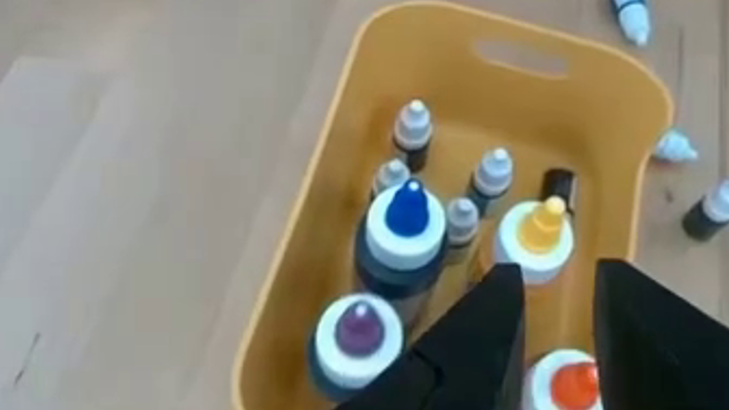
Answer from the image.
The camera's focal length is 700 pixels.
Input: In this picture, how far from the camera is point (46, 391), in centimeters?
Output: 31.5 centimeters
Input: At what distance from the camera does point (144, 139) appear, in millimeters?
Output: 369 millimeters
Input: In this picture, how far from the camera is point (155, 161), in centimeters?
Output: 36.4 centimeters
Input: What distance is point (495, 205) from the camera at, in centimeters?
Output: 34.6 centimeters
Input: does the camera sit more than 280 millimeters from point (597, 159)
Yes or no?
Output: Yes
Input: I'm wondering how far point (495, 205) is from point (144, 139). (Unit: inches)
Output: 7.0 inches
